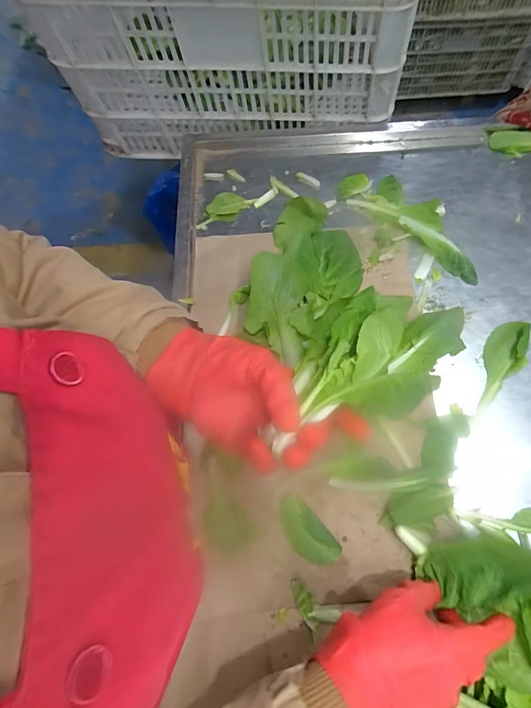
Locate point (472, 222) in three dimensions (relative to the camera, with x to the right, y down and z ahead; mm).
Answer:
(300, -191, 496)

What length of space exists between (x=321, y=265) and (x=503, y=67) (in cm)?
145.3

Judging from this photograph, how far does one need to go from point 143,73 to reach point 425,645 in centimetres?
82.6

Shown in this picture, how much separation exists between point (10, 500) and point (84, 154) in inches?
70.79

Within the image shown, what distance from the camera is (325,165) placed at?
0.55m

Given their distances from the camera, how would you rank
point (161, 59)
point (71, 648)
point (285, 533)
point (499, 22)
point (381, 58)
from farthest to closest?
point (499, 22), point (161, 59), point (381, 58), point (285, 533), point (71, 648)

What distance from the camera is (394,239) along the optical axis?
49.1 cm

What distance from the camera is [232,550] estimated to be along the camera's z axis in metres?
0.42

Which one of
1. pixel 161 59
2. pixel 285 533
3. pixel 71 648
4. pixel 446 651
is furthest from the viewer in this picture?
pixel 161 59

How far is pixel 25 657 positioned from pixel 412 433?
1.202 ft

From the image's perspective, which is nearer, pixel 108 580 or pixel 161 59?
pixel 108 580

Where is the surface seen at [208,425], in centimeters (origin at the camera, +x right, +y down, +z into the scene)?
(-4.0, 5.2, 32.1)

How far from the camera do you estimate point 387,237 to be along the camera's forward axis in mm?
492

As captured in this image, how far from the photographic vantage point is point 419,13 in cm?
105.1

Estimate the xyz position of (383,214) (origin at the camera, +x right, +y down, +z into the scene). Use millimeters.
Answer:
(170, -200, 507)

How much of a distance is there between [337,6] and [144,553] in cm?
67.3

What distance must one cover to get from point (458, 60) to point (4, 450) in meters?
1.70

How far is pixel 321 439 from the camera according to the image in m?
0.43

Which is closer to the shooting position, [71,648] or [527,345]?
[71,648]

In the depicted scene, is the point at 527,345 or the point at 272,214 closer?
the point at 527,345

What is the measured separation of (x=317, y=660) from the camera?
312 millimetres

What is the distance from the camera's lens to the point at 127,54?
60.8cm

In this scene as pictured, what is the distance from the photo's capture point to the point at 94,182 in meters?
1.55
